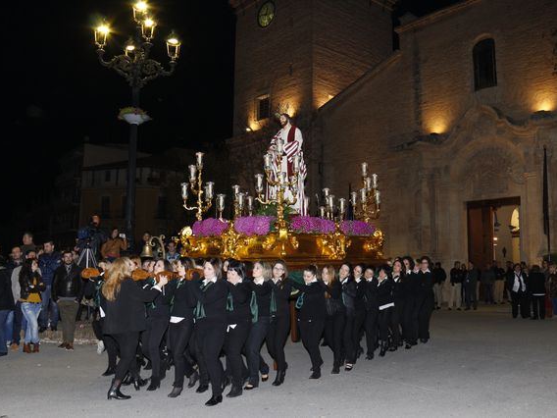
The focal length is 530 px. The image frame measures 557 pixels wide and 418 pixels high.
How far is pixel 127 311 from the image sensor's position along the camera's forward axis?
6.74 metres

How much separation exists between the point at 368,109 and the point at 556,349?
20917 millimetres

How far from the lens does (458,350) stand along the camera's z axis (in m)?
10.2

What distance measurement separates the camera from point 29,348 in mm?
10202

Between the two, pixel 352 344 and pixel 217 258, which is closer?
pixel 217 258

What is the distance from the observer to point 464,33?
1022 inches

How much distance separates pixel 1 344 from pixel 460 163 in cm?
2087

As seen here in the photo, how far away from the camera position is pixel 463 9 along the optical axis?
26.0 meters

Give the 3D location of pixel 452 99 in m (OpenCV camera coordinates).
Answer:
(8.50, -5.34, 25.83)

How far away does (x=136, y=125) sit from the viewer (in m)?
12.5

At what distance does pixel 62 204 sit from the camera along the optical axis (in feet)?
204

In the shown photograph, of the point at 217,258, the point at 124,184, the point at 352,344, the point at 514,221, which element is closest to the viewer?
the point at 217,258

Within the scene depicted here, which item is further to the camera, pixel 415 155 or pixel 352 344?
pixel 415 155

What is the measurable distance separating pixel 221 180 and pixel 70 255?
2645 cm

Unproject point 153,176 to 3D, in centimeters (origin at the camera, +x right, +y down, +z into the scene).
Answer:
(-1326, -348, 5601)

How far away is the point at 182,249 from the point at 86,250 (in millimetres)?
2995

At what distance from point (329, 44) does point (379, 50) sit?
17.8 ft

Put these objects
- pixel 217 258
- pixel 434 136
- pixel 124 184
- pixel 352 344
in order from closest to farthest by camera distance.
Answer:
1. pixel 217 258
2. pixel 352 344
3. pixel 434 136
4. pixel 124 184

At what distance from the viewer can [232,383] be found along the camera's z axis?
275 inches

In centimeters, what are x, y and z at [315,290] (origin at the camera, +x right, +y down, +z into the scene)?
(57, 127, 817)

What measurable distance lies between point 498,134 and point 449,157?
2.52 meters

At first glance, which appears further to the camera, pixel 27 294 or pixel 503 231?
pixel 503 231

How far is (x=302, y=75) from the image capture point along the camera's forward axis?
107 ft
